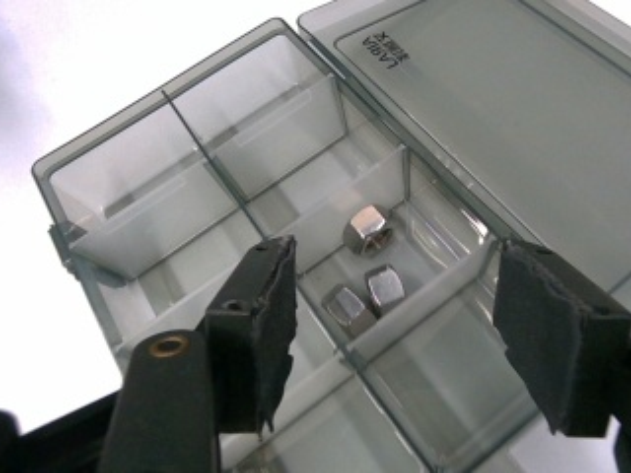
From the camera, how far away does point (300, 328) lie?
184 mm

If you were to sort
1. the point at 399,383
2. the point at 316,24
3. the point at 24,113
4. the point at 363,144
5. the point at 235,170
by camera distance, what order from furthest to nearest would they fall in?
the point at 24,113 → the point at 316,24 → the point at 363,144 → the point at 235,170 → the point at 399,383

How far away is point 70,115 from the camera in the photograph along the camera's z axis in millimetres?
267

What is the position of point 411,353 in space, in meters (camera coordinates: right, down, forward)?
(0.039, 0.047, 0.170)

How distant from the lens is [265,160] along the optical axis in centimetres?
19.8

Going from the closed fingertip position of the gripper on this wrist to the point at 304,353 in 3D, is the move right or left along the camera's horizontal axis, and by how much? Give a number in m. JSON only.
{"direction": "left", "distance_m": 0.023}

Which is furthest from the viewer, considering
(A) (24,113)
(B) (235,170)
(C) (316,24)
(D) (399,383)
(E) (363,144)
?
(A) (24,113)

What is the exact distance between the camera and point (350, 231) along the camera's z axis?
0.182 meters

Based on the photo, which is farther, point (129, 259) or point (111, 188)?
point (111, 188)

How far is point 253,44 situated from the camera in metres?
0.206

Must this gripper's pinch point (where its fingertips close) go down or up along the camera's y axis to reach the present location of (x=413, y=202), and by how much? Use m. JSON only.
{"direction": "up", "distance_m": 0.022}

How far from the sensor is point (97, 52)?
0.937ft

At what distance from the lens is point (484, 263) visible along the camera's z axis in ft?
0.521

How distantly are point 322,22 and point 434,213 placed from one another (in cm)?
14.2

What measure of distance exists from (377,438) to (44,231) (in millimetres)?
197

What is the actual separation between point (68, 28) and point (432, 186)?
0.894ft

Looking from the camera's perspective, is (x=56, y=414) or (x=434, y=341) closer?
(x=434, y=341)

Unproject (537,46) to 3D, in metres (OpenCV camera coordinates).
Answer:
(0.118, -0.101, 0.217)

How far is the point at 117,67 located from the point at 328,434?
9.74 inches

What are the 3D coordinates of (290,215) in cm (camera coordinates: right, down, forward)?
(-1.1, -1.0, 20.7)

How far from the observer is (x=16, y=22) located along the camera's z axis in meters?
0.316

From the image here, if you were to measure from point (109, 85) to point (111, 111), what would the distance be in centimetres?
2.2

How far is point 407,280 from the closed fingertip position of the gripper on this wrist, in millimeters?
74

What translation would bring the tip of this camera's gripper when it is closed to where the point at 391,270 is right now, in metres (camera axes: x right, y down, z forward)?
(0.011, 0.007, 0.057)

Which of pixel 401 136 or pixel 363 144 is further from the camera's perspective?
pixel 363 144

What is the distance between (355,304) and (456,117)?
4.49 inches

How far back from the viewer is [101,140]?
0.654 ft
